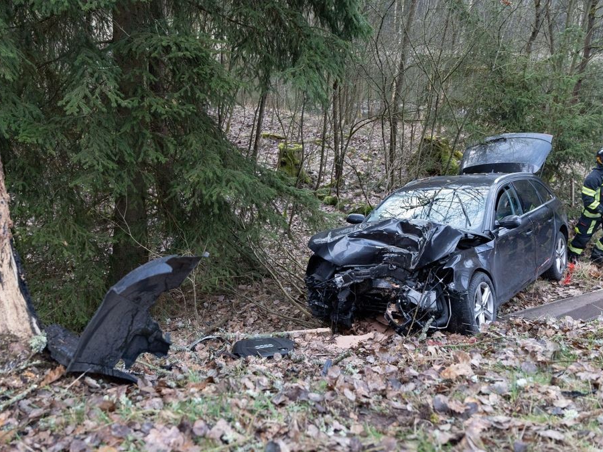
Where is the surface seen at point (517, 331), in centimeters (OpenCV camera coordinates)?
(216, 106, 504)

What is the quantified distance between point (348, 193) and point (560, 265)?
19.7ft

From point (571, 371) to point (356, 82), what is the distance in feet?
30.5

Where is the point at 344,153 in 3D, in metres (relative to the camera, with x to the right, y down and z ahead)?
(1.02, -1.74, 11.89)

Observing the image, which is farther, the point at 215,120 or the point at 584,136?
the point at 584,136

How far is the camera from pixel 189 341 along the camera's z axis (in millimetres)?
5844

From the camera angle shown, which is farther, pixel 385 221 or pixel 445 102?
pixel 445 102

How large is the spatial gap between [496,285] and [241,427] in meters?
3.92

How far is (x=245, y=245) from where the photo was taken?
7.41 metres

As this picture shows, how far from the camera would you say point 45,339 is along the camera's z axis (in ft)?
11.0

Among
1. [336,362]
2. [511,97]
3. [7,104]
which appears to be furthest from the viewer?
[511,97]

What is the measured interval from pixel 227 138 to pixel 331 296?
3.06 m

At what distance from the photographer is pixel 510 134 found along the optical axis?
351 inches

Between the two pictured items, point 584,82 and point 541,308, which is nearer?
point 541,308

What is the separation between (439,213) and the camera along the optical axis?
245 inches

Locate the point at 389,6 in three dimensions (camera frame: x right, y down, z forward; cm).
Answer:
(188, -470, 1070)

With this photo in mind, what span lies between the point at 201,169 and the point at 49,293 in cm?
264

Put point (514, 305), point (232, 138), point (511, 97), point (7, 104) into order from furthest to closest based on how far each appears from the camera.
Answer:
point (232, 138)
point (511, 97)
point (514, 305)
point (7, 104)

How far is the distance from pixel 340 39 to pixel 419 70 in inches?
203

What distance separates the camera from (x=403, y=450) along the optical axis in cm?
257

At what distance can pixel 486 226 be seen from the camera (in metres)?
5.89

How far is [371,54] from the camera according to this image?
11.2 metres

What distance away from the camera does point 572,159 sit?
10.7 m
